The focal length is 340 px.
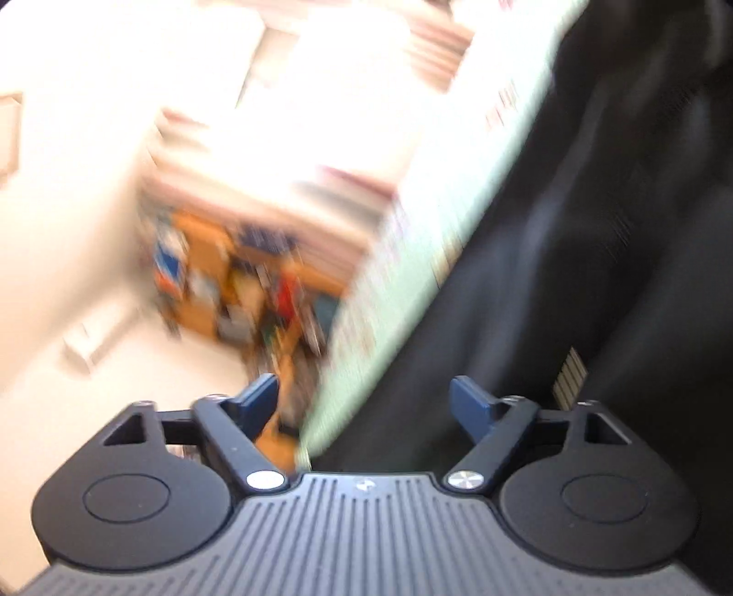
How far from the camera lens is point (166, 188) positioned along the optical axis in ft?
7.509

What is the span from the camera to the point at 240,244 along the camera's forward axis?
218.5 centimetres

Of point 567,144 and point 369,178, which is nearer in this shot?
point 567,144

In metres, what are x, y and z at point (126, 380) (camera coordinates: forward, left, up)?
(1.993, 1.732, -0.577)

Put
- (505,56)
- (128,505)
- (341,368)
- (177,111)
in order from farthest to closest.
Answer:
(177,111), (341,368), (505,56), (128,505)

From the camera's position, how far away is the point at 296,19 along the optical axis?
1649 mm

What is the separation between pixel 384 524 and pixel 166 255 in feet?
8.920

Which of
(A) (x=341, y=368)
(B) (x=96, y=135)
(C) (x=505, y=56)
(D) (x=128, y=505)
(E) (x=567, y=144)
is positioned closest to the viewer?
(D) (x=128, y=505)

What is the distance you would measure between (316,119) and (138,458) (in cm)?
250.1

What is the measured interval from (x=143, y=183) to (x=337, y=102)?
172.2 cm

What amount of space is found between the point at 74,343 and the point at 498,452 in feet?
9.209

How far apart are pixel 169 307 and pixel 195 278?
0.490 m

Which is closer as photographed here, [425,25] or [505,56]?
[505,56]

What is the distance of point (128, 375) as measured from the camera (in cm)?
204.4

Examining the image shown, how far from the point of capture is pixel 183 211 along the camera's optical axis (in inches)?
91.55

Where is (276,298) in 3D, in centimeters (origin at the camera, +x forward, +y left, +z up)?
(233.6, 62.2, 2.0)

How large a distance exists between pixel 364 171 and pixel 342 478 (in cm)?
225.3

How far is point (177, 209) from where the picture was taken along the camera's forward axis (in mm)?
2351

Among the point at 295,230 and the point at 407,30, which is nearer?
the point at 407,30

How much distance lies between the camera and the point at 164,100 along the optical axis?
6.690 feet

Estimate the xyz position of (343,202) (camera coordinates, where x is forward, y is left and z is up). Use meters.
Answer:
(2.221, 0.146, 0.657)

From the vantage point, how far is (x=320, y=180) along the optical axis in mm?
2183

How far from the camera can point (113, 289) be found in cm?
245.8
